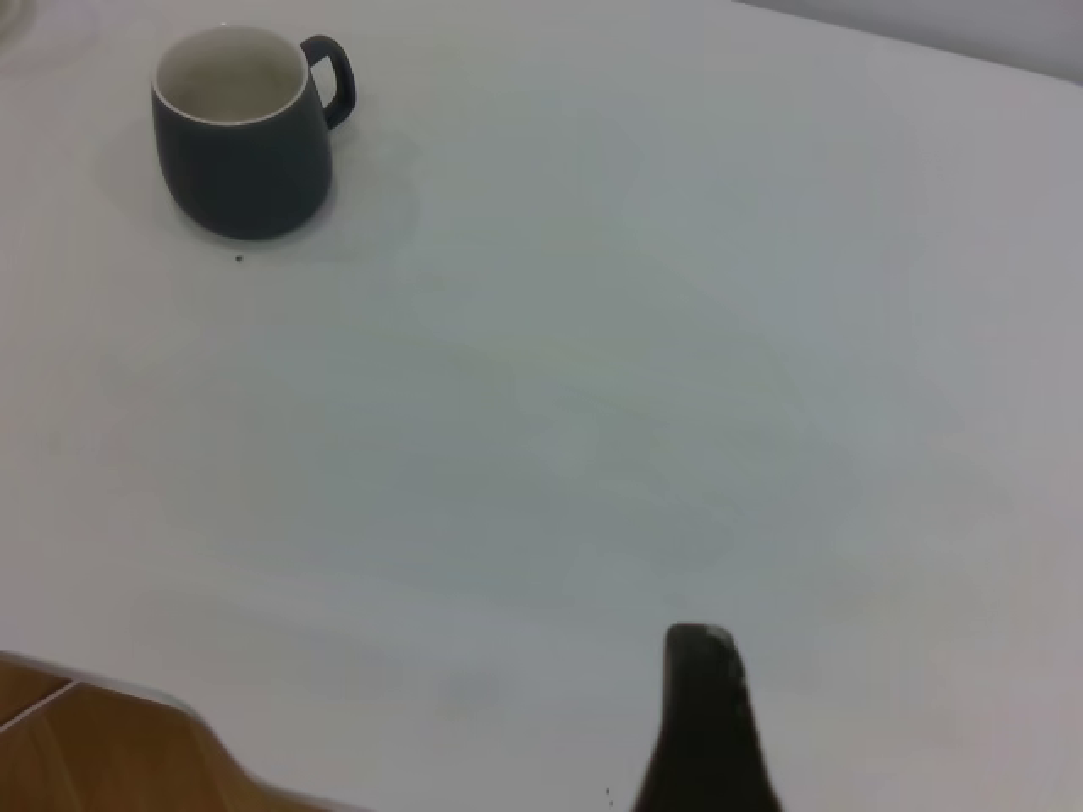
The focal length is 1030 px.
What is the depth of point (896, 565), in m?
0.514
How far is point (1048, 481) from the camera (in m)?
0.545
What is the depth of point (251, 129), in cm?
53.0
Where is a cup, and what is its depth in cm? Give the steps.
Pixel: (242, 119)
Opposite edges: (156, 131), (327, 131)
Apparent size = 327 - 156 = 171 px
Physical size: about 8.9 cm
Depth = focal length * physical size / apparent size = 1030 * 8.9 / 171 = 53.6 cm
